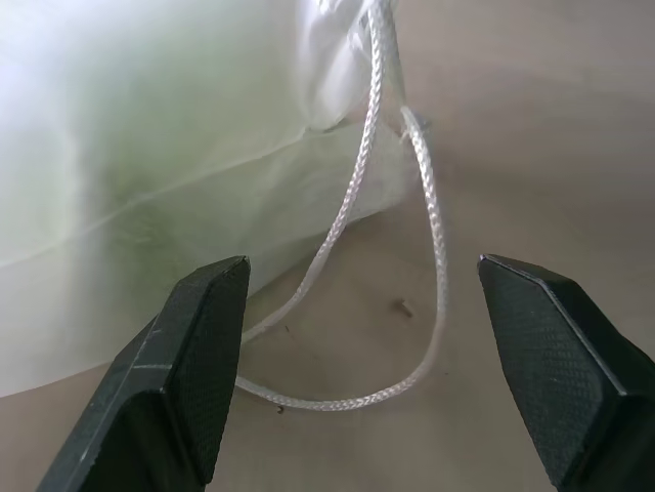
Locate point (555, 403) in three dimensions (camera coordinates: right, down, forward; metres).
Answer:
(0.040, 0.027, 0.070)

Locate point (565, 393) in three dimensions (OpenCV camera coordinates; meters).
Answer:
(0.040, 0.024, 0.067)

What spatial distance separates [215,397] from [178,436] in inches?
0.46

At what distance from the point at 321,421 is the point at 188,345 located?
5.7 cm

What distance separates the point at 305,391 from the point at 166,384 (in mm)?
62

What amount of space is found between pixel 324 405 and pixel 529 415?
5.1 centimetres

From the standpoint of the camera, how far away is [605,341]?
64mm

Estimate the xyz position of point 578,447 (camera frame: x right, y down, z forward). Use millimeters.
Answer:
(40, 32, 64)

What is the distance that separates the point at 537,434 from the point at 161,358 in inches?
2.73

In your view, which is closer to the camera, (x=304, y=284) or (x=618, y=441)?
(x=618, y=441)

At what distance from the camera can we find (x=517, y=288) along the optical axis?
0.276ft

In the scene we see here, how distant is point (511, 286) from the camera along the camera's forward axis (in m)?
0.087

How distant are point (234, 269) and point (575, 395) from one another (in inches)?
2.65

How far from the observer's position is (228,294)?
8.3cm

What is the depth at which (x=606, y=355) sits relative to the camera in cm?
6.2

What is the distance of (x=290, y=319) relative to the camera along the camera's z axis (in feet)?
0.426

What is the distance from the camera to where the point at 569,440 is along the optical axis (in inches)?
2.59

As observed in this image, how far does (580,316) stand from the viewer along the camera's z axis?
6.8cm

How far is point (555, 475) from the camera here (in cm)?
7.0

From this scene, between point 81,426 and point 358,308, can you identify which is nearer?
point 81,426

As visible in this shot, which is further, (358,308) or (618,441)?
(358,308)
